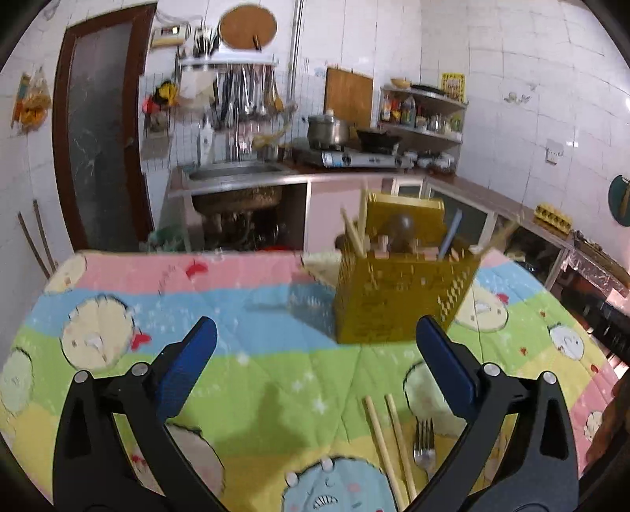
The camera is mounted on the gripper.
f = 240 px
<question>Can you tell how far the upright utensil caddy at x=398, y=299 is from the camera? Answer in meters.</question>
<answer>Roughly 0.252 meters from the viewpoint.</answer>
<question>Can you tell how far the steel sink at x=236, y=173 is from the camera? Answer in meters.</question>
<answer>Roughly 1.064 meters from the viewpoint.</answer>
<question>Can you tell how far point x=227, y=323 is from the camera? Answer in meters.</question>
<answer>Roughly 0.289 meters from the viewpoint.</answer>
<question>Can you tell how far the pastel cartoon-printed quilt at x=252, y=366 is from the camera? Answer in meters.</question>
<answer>Roughly 0.241 meters from the viewpoint.</answer>
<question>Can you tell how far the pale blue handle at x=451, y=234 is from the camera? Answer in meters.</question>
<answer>Roughly 0.283 meters from the viewpoint.</answer>
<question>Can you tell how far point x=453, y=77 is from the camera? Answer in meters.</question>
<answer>Roughly 1.497 meters from the viewpoint.</answer>
